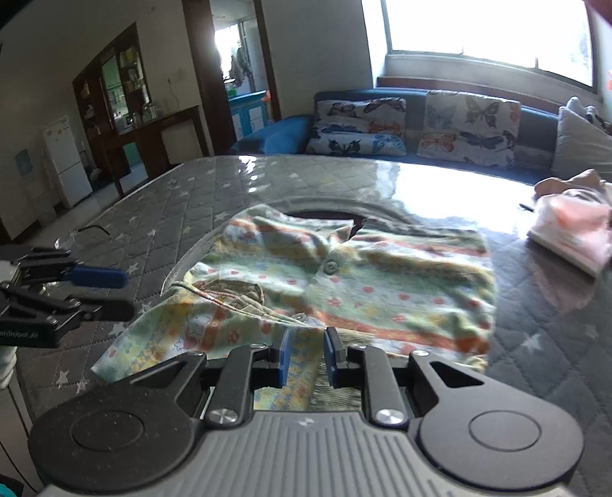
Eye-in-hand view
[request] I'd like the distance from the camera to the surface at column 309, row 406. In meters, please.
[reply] 0.173 m
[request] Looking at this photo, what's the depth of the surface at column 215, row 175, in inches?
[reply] 24.1 in
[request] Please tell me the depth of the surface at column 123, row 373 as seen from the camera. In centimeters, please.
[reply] 19.5 cm
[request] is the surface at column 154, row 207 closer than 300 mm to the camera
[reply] no
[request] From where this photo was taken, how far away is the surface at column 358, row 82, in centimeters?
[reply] 168.4 cm
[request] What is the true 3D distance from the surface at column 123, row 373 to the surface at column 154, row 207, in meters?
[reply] 0.429 m
